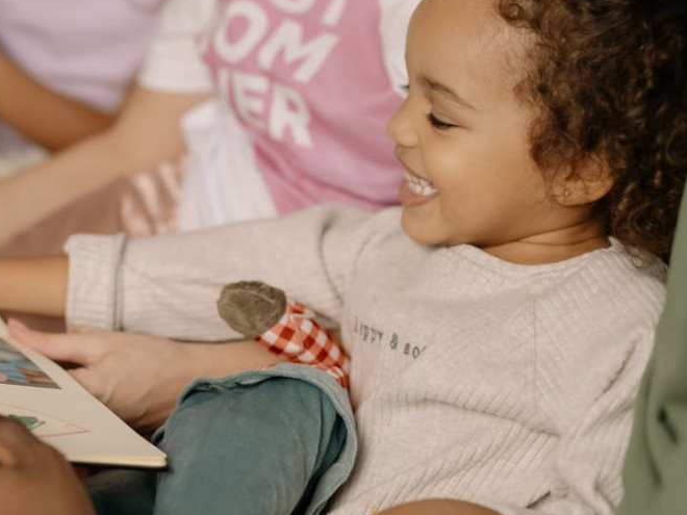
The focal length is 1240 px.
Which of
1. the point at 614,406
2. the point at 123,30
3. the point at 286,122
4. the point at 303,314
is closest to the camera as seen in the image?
the point at 614,406

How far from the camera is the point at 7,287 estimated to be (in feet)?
3.97

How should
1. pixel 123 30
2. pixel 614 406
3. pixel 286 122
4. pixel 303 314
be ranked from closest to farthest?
pixel 614 406
pixel 303 314
pixel 286 122
pixel 123 30

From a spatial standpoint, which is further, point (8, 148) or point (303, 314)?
point (8, 148)

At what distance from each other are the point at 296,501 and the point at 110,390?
268mm

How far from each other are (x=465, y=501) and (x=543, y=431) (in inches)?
4.3

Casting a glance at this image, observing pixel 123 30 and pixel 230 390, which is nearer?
pixel 230 390

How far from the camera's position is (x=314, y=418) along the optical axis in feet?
3.22

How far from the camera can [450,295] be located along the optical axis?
1.06 meters

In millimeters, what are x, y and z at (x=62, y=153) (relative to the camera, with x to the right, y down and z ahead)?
(-351, -130, 1526)

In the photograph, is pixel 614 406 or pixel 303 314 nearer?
pixel 614 406

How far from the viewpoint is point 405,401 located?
1.03 m

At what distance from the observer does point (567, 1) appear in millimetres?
1001

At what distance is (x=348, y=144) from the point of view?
1.31 metres

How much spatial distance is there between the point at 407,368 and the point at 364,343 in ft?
0.23

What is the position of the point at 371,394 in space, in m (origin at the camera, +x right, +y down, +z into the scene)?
(0.02, 0.12, 1.06)

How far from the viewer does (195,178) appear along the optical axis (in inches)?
56.6

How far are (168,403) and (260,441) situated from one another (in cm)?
26

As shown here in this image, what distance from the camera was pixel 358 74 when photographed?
4.16ft

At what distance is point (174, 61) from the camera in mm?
1478

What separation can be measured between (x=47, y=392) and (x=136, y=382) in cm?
15

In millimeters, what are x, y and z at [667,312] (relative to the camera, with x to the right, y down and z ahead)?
(203, 35, 803)

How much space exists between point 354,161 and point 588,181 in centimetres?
33
